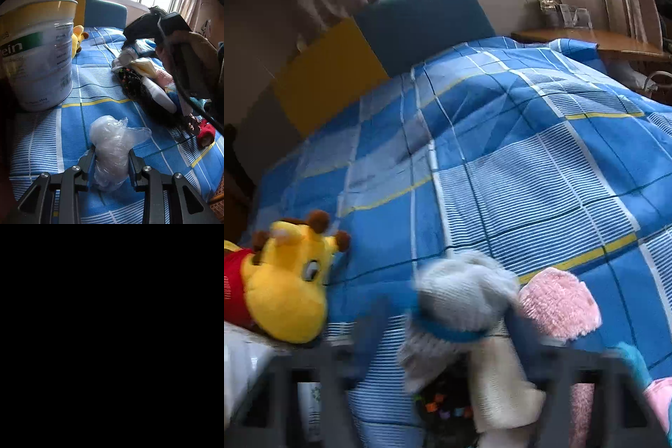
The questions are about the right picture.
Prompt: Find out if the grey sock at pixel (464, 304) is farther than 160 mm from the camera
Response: no

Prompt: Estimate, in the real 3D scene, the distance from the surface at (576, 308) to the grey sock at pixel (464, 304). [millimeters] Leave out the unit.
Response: 75

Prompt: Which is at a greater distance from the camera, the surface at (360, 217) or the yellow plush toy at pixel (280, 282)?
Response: surface at (360, 217)

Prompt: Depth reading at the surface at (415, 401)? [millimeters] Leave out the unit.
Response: 112

